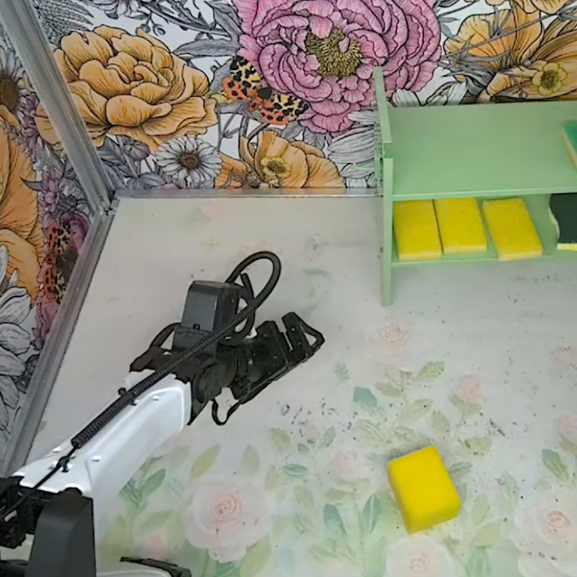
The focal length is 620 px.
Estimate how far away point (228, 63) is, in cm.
106.3
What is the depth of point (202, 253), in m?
1.161
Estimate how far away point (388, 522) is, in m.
0.840
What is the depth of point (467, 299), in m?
1.080
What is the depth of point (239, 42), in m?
1.036
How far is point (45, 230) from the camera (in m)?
1.074
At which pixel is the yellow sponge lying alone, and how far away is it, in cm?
(427, 495), 82.3 cm
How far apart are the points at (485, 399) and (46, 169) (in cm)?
84.7
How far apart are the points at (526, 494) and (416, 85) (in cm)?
69.1
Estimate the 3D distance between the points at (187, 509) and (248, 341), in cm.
27.5
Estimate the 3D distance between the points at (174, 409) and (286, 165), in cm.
72.3
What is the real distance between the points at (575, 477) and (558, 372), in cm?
17.3
